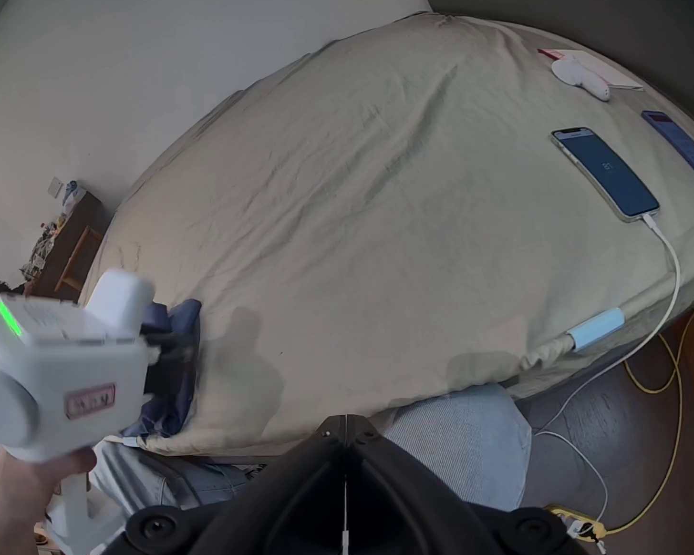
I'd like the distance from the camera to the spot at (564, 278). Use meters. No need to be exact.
0.17 metres
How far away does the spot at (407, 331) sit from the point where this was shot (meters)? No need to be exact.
0.20 metres
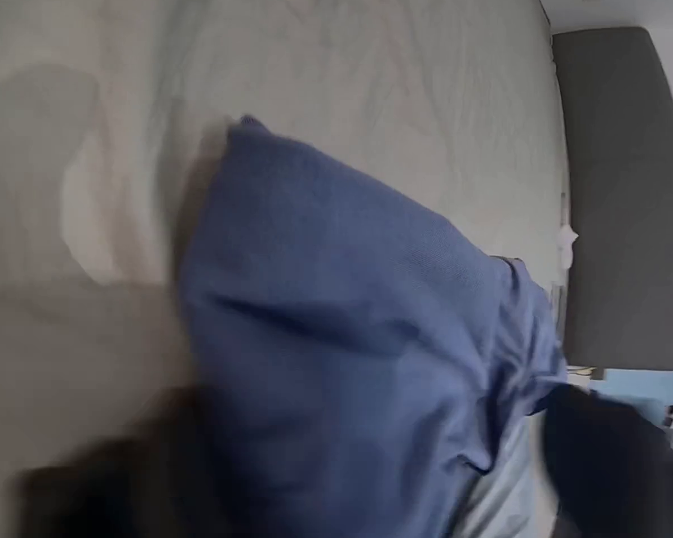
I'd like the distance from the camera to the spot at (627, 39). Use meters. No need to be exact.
0.67 metres
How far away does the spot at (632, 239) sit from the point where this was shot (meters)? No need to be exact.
0.72 metres
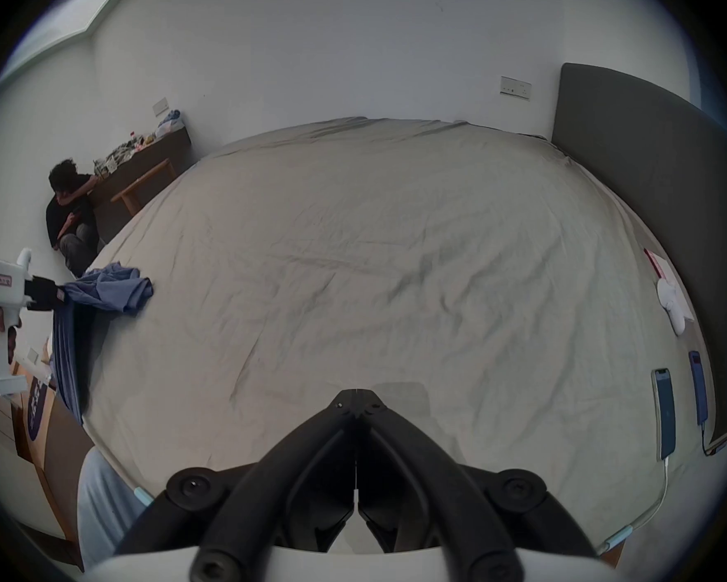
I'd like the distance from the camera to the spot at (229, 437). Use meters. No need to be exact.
0.18 metres
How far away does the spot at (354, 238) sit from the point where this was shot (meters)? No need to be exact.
0.35 metres
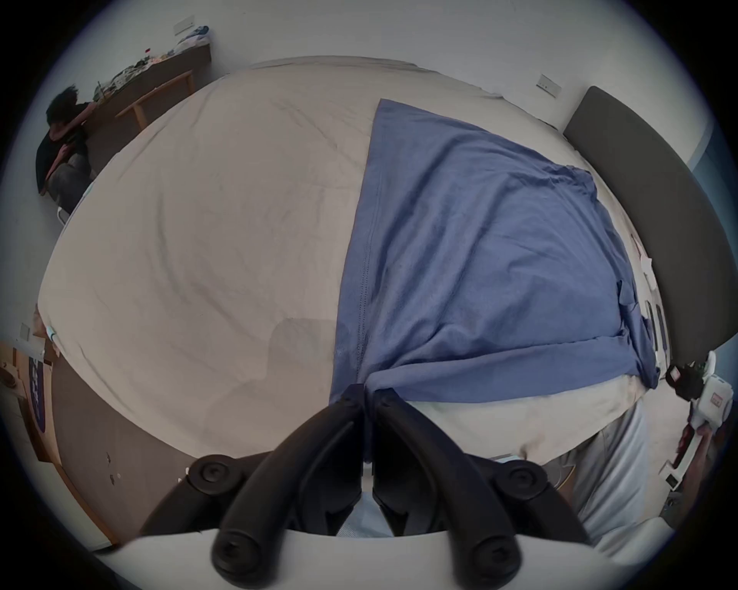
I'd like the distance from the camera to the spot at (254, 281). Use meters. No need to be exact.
0.16 metres
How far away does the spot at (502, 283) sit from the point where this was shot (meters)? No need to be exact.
0.18 metres
